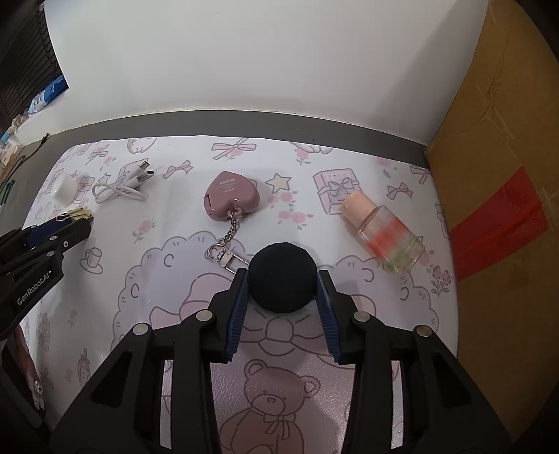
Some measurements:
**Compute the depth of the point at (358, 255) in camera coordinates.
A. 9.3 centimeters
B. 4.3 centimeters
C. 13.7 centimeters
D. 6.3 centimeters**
C

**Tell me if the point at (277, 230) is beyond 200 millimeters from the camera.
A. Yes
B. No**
B

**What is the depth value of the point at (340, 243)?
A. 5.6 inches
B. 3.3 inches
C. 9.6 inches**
A

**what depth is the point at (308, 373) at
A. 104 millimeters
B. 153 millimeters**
A

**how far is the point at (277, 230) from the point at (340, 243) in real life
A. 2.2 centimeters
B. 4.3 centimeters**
B

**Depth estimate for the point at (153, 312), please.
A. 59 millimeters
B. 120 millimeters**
B

